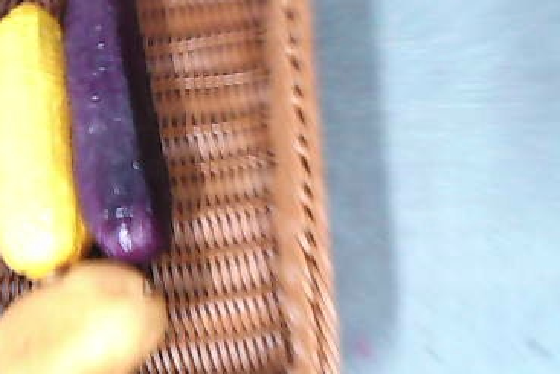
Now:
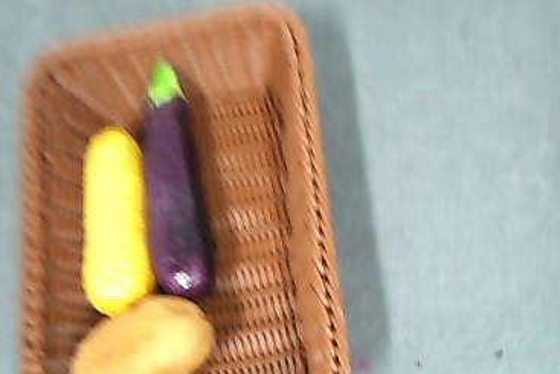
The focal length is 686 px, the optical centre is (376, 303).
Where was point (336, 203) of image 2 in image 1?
[333, 126]
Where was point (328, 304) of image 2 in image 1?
[314, 295]
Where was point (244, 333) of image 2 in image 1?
[211, 301]
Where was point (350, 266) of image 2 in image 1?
[350, 215]
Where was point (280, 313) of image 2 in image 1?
[256, 278]
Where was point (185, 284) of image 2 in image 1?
[126, 245]
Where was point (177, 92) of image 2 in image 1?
out of view
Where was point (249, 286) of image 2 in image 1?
[217, 238]
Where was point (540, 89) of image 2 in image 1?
out of view
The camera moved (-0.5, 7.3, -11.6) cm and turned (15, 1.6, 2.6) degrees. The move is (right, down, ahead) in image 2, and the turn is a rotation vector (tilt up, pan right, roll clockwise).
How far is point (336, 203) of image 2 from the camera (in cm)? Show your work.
In image 1: (333, 126)
Lens distortion: small
Corrected for the turn = (333, 126) rotated by (-15, -1.6, -2.6) degrees = (312, 312)
Parallax in y = 312 - 203 = 109 px
Pixels from centre = 312 - 303 = 9 px
Depth = (focal length * move down - pixels from centre * move ahead) / parallax = (686 * 7.3 - 9 * (-11.6)) / 109 = (5007.8 - (-104.4)) / 109 = 5112.2 / 109 = 46.9 cm
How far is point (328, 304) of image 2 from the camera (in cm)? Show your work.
In image 1: (314, 295)
Lens distortion: small
Corrected for the turn = (314, 295) rotated by (-15, -1.6, -2.6) degrees = (296, 482)
Parallax in y = 482 - 304 = 178 px
Pixels from centre = 482 - 303 = 179 px
Depth = (focal length * move down - pixels from centre * move ahead) / parallax = (686 * 7.3 - 179 * (-11.6)) / 178 = (5007.8 - (-2076.4)) / 178 = 7084.2 / 178 = 39.8 cm
